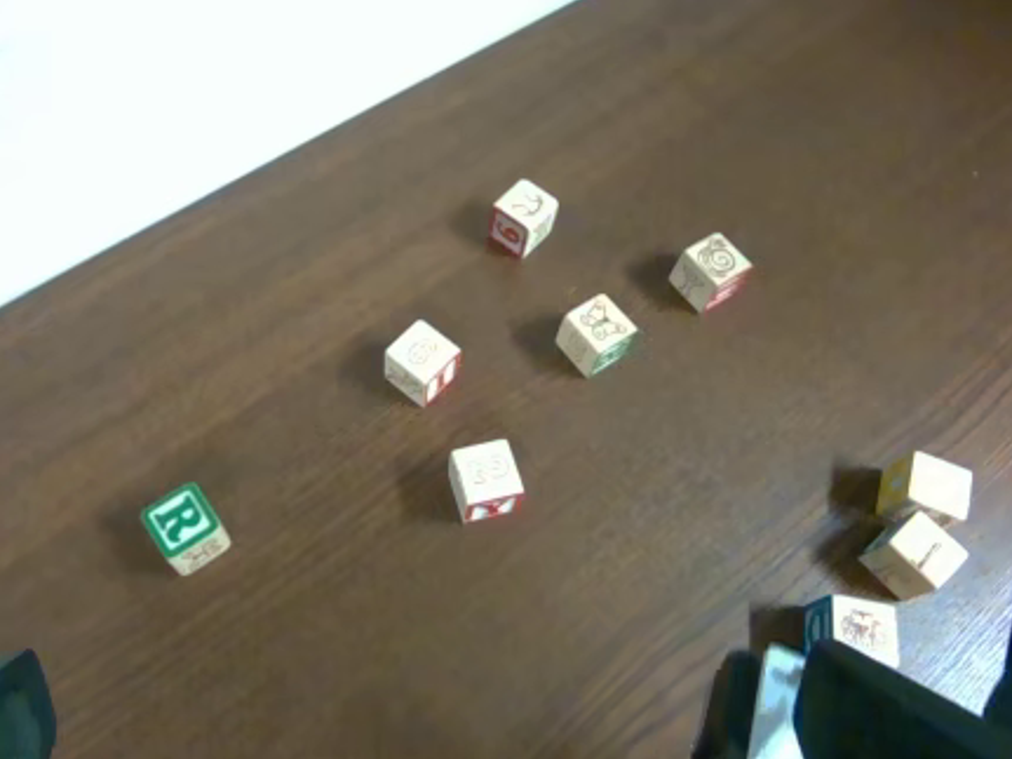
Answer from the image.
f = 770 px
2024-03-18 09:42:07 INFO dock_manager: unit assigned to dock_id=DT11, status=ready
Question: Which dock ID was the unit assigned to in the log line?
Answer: DT11

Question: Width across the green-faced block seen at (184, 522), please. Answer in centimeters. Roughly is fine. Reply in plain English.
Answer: The green-faced block seen at (184, 522): about 3cm.

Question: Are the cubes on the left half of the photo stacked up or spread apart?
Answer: They are spread apart, with none stacked on another.

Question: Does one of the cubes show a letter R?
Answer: Yes, it does.

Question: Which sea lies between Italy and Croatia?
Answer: The Adriatic Sea lies between Italy and Croatia.

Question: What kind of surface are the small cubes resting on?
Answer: They are resting on a dark brown surface with a wood grain.

